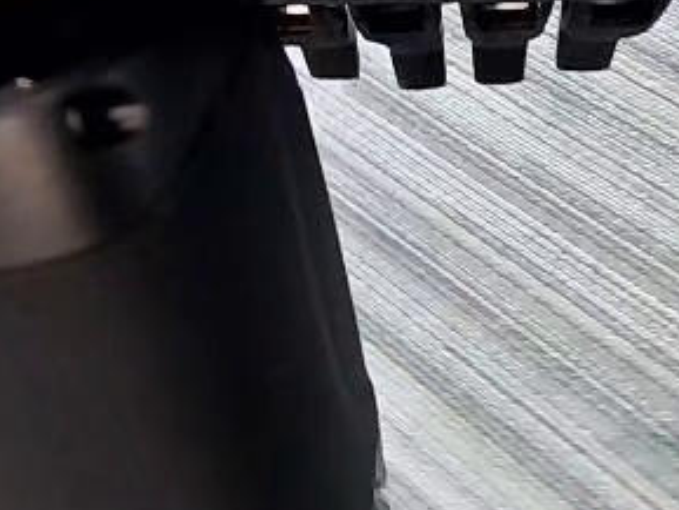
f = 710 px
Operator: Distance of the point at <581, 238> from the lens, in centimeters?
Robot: It's roughly 57.6 cm from the lens.
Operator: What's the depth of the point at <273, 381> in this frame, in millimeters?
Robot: Estimated at 62 mm.
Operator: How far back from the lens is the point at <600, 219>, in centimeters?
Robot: Approximately 56.9 cm.
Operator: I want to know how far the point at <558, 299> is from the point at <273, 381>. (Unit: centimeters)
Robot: Around 55.4 cm, point to point.
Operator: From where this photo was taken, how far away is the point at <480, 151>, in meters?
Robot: 0.618 m, roughly.
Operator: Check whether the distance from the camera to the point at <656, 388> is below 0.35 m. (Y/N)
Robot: N
